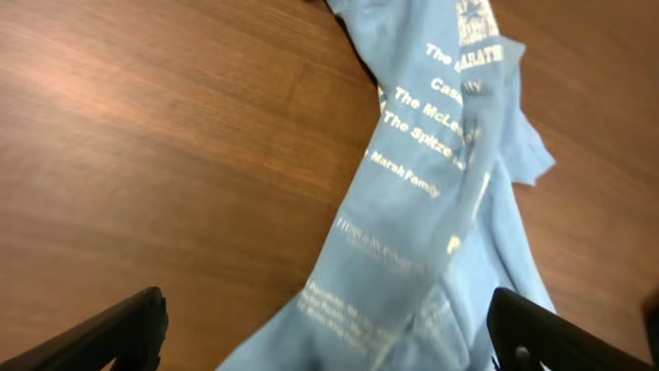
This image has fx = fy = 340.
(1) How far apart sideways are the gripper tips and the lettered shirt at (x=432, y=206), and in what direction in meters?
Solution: 0.08 m right to line up with the lettered shirt at (x=432, y=206).
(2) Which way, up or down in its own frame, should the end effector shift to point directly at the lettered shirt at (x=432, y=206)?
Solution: In gripper coordinates, pointing straight at the lettered shirt at (x=432, y=206) requires the gripper to move down.
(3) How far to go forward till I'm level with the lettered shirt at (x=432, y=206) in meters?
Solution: The lettered shirt at (x=432, y=206): 0.15 m.
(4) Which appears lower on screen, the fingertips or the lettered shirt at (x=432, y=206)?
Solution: The fingertips are lower in the photo.
